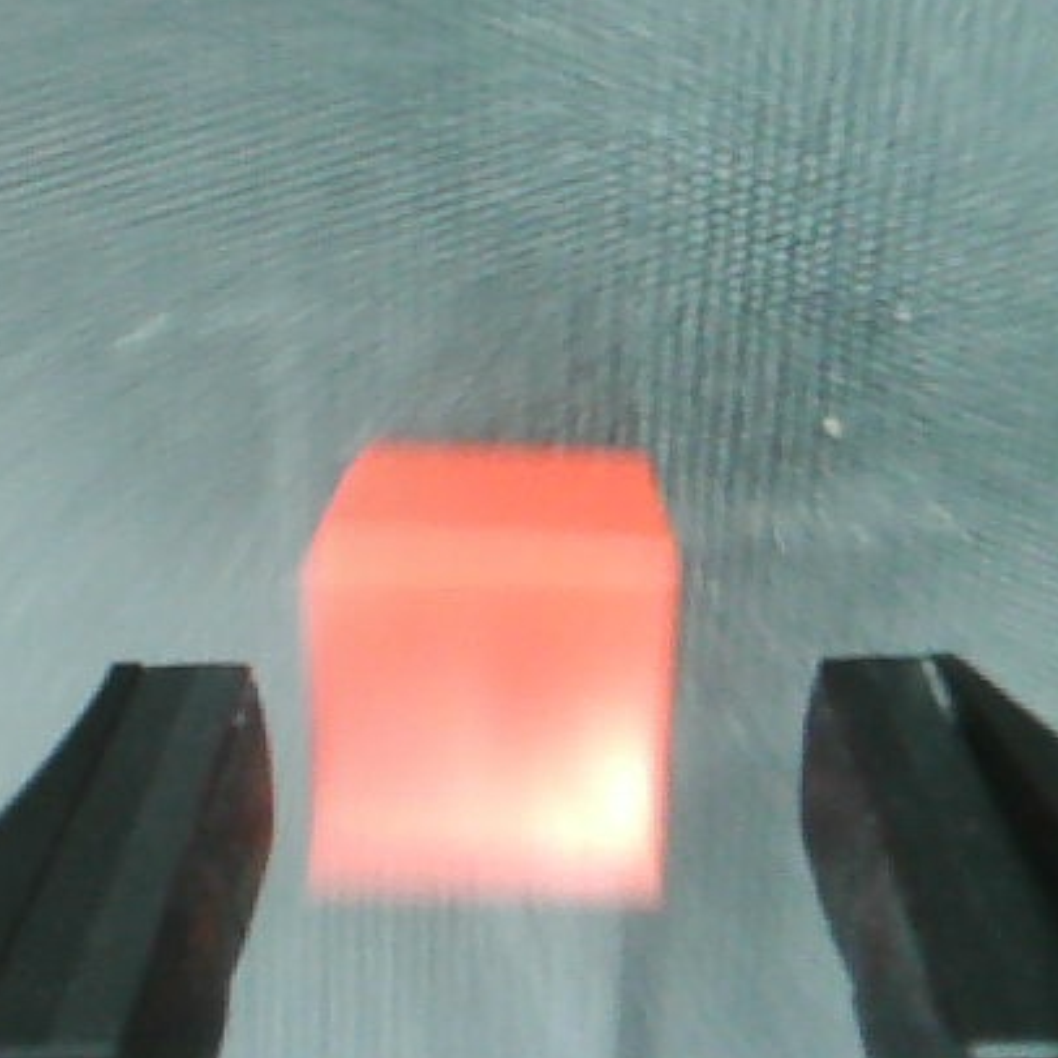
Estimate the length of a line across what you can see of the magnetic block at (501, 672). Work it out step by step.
Physical size ≈ 3.6 cm
Edge pixels: (306, 669), (674, 676)
Size in pixels = √((674 − 306)² + (676 − 669)²) = 368 px
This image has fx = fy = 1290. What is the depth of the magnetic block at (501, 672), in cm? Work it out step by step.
Depth = focal length × physical size / size in pixels = 1290 × 3.6 / 368 = 12.6 cm
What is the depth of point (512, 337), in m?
0.154
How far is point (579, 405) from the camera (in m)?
0.156
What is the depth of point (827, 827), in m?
0.103
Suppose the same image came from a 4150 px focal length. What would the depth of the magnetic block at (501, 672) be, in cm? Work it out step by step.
Depth = focal length × physical size / size in pixels = 4150 × 3.6 / 368 = 40.6 cm
